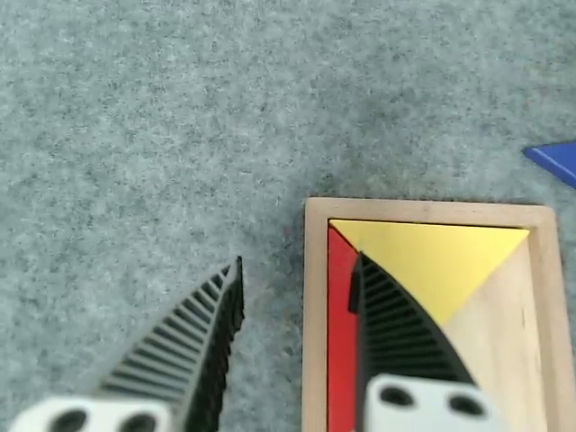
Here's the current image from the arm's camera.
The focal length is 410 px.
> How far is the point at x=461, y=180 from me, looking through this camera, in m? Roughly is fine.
Approximately 0.19 m.
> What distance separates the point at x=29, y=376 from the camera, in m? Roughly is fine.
Approximately 0.17 m.
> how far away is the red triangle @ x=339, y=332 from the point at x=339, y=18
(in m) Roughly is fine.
Approximately 0.15 m.
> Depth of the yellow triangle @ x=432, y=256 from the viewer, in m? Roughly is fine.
Approximately 0.18 m.
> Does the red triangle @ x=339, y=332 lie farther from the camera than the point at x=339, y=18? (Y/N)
N.
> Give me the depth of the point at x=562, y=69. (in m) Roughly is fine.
Approximately 0.20 m.
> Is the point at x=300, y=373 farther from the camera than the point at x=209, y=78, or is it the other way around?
The point at x=209, y=78.
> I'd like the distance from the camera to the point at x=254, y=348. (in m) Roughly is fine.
Approximately 0.17 m.
